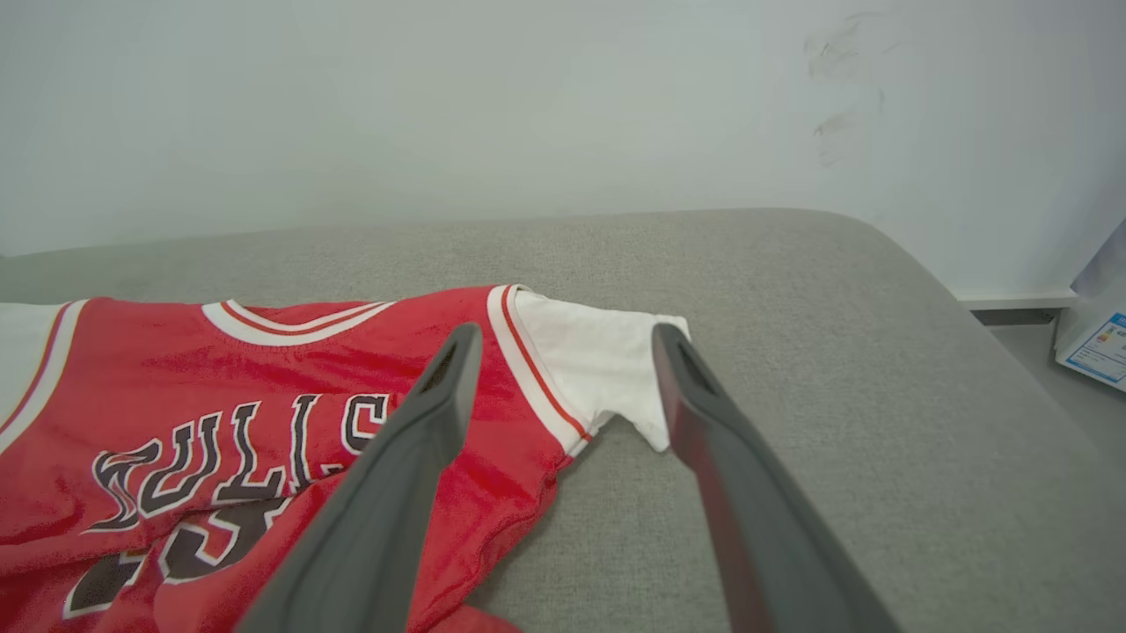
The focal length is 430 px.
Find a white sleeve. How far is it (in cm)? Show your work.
Pixel: (592, 344)
Opposite edges: (582, 425), (602, 309)
Apparent span = √((602 − 582)² + (425 − 309)²) = 118 px
Real span ≈ 6.5 cm
Depth = focal length × real span / apparent span = 430 × 6.5 / 118 = 23.7 cm
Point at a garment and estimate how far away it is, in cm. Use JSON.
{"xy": [193, 414], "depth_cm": 22.6}
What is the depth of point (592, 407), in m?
0.23
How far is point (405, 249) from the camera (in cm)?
39.3
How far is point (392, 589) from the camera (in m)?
0.06
